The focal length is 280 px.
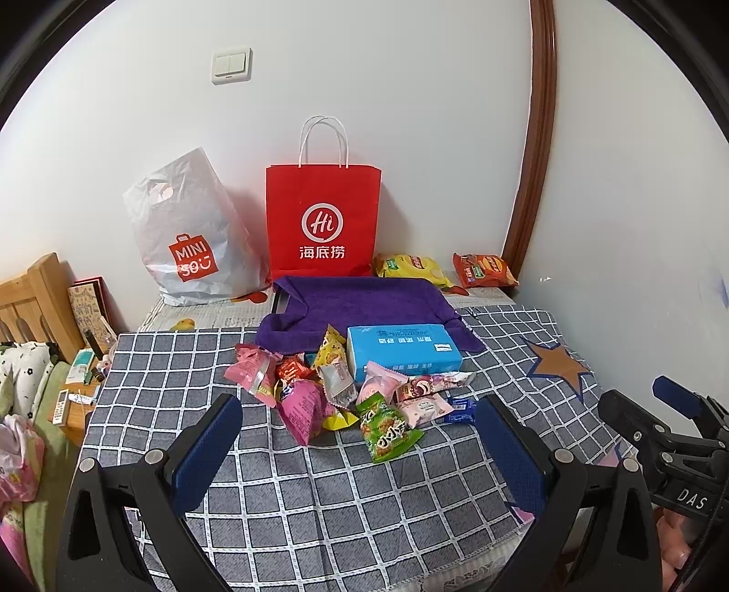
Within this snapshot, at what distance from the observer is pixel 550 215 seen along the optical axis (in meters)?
0.616

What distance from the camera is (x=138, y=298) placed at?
647 millimetres

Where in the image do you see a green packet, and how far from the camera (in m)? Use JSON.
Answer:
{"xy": [387, 428], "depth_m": 0.306}

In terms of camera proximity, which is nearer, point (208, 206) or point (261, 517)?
point (261, 517)

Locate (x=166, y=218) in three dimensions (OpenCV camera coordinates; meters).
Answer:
(-0.355, -0.181, 0.406)

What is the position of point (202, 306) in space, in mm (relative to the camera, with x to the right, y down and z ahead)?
(-337, -21, 535)

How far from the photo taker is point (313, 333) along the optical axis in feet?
1.417

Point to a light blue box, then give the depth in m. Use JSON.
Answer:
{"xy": [403, 349], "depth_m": 0.383}

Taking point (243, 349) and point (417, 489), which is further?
point (243, 349)

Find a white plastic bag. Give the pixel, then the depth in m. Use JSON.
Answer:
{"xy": [189, 237], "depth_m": 0.450}

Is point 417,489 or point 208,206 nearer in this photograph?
point 417,489

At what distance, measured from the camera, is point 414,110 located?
0.519 m

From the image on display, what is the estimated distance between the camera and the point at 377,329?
41.2 centimetres

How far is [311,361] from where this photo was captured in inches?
16.68

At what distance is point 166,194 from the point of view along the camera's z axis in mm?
369

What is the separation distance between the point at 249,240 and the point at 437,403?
490 mm

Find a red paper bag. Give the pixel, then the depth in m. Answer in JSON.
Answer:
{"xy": [322, 223], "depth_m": 0.551}

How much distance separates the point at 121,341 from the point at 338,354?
404 millimetres

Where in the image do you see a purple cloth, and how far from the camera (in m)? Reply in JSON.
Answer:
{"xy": [360, 303], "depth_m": 0.579}

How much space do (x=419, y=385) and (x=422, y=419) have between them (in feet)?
0.166

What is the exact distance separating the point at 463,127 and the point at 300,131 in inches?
15.82

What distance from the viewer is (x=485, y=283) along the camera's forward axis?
2.345 feet
